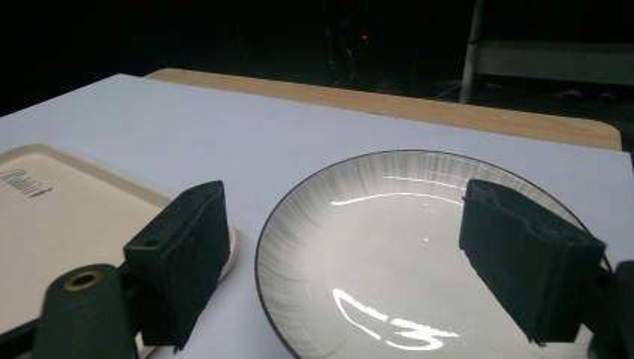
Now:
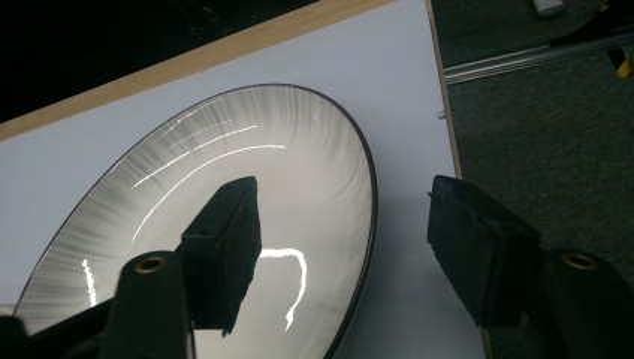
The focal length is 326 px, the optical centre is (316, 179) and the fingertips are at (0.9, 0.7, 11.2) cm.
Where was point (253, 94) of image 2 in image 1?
[479, 167]
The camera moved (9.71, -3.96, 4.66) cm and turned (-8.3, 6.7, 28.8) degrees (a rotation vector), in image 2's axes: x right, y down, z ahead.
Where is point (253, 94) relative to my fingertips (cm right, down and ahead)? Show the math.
Same point in image 1: (479, 167)
Lens distortion: small
Corrected for the turn = (479, 167) rotated by (8.3, -6.7, -28.8) degrees = (403, 55)
Shift in x = 403 - 253 = 150 px
Pixels from centre = 403 - 316 = 87 px
Depth = (focal length * move right - pixels from centre * move ahead) / shift = (326 * 9.71 - 87 * 4.66) / 150 = (3165.46 - 405.42) / 150 = 2760.04 / 150 = 18.4 cm
Right of the camera = (x - centre x) * depth / focal length = (253 - 316) * 18.4 / 326 = -3.6 cm
Down from the camera = (y - centre y) * depth / focal length = (94 - 179) * 18.4 / 326 = -4.8 cm
Offset = (right, down, depth) - fingertips = (-3.6, -4.8, 18.4) - (0.9, 0.7, 11.2) = (-4.5, -5.5, 7.2) cm
Is that point where the fingertips would close? no
